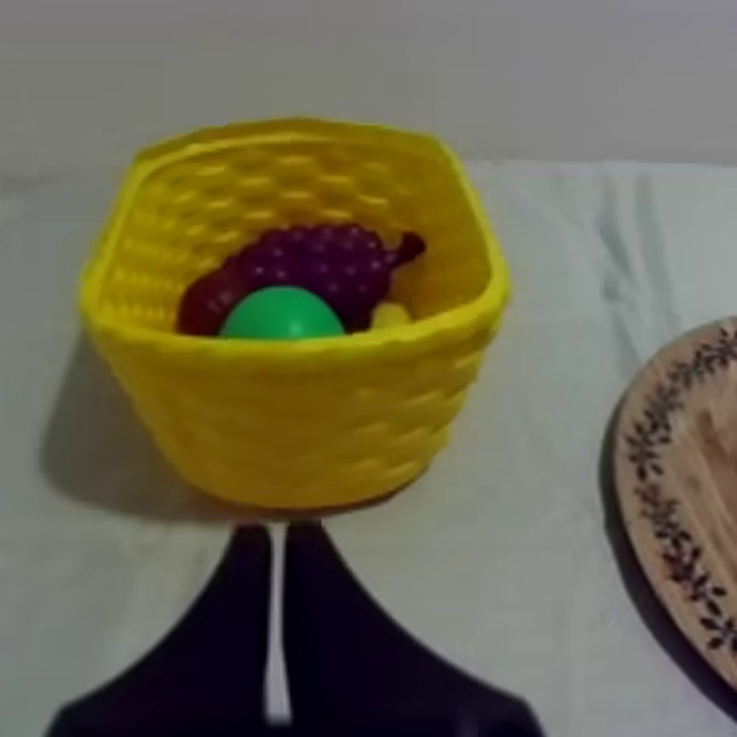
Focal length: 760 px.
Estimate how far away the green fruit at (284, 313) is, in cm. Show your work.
Physical size: about 5.8 cm
Edge pixels: (228, 313), (336, 313)
Size in pixels = 336 - 228 = 108 px
Depth = focal length * physical size / size in pixels = 760 * 5.8 / 108 = 40.8 cm
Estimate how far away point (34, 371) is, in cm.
49.4
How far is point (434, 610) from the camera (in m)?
0.326
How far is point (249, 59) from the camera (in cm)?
63.1
